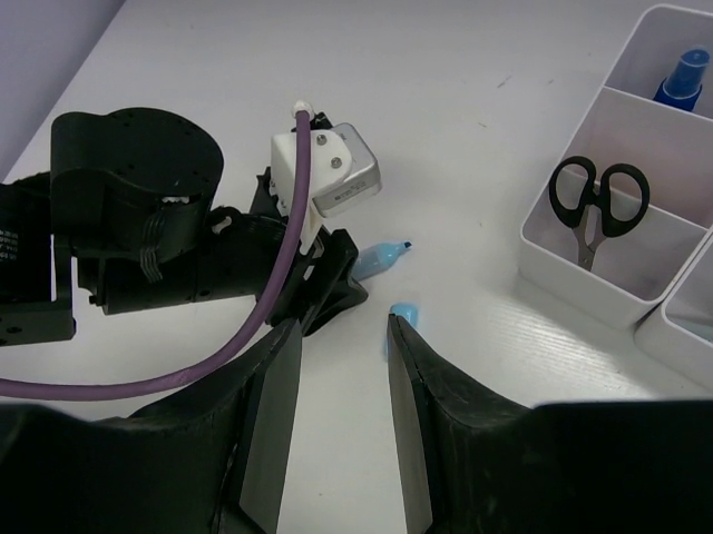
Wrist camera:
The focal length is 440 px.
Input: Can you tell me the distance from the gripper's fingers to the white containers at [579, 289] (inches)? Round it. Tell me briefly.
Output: About 9 inches.
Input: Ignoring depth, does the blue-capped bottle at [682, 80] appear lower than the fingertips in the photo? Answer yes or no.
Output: No.
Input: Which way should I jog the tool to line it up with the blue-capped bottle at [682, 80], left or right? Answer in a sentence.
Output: It's right for the blue-capped bottle at [682, 80].
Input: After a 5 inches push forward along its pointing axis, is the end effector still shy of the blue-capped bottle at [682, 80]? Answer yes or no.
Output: yes
